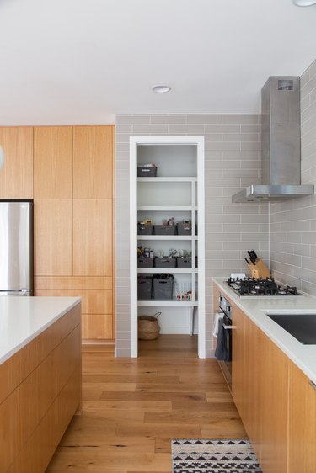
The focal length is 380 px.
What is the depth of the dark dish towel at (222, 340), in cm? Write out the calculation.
Edges: (221, 318), (221, 361)
Physical span ≈ 34.0 cm
Span in the image = 361 - 318 = 43 px
Depth = focal length * physical span / span in the image = 380 * 34.0 / 43 = 300.5 cm
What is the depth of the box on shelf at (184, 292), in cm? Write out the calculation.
Edges: (183, 281), (183, 301)
Physical span ≈ 24.9 cm
Span in the image = 301 - 281 = 20 px
Depth = focal length * physical span / span in the image = 380 * 24.9 / 20 = 473.1 cm
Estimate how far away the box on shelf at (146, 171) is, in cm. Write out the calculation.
Edges: (136, 171), (157, 171)
Physical span ≈ 23.3 cm
Span in the image = 157 - 136 = 21 px
Depth = focal length * physical span / span in the image = 380 * 23.3 / 21 = 421.6 cm
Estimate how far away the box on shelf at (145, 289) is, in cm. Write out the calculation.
Edges: (144, 275), (144, 300)
Physical span ≈ 29.7 cm
Span in the image = 300 - 275 = 25 px
Depth = focal length * physical span / span in the image = 380 * 29.7 / 25 = 451.4 cm
